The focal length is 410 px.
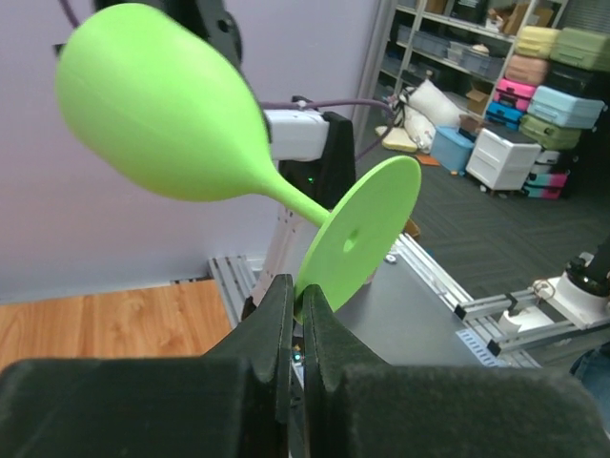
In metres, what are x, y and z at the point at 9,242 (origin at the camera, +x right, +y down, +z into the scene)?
(-0.548, 0.026, 0.746)

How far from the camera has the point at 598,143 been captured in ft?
11.844

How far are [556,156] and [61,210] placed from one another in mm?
3880

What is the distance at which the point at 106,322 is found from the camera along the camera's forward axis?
2.440 feet

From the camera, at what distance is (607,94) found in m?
3.403

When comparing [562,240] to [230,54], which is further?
[562,240]

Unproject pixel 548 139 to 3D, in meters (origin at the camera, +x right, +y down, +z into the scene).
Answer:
(2.053, -0.751, 3.480)

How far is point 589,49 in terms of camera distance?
3.163m

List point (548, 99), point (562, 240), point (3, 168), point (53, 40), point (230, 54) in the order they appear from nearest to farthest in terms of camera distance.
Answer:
point (230, 54) < point (53, 40) < point (3, 168) < point (562, 240) < point (548, 99)

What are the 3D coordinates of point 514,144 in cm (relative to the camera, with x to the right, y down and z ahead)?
(170.2, -68.6, 336.1)

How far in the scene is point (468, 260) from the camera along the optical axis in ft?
8.629

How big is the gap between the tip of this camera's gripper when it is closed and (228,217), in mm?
775

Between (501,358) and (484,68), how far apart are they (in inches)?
150.18

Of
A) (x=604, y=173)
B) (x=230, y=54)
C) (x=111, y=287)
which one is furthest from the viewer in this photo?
(x=604, y=173)

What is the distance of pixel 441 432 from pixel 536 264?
122.35 inches

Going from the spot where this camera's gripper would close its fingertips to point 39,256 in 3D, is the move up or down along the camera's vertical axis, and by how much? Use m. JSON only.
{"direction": "down", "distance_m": 0.033}

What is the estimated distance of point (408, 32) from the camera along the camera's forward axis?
4.630 m

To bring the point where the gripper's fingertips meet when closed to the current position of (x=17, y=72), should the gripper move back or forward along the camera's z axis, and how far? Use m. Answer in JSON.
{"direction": "forward", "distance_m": 0.457}

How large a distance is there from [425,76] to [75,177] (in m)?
4.253

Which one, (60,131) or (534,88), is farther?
(534,88)

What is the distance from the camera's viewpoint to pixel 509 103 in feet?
12.371

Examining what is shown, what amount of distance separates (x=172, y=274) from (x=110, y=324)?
0.701 feet

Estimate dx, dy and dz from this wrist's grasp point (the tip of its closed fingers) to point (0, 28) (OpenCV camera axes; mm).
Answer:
(-427, -303, 420)

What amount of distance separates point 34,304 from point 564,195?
14.284ft

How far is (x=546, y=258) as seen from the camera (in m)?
2.843

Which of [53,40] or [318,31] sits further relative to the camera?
[318,31]

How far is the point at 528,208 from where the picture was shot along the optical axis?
3497 mm
